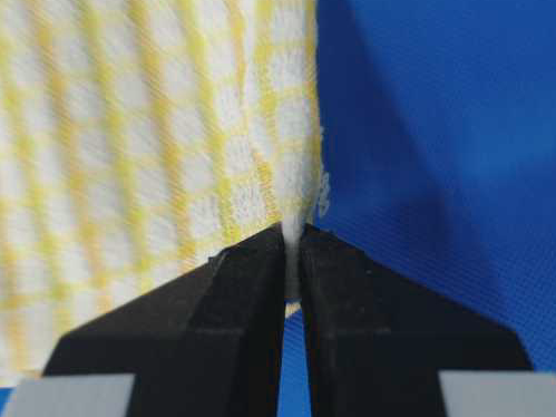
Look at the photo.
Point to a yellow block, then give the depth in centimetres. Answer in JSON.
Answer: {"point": null, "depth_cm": null}
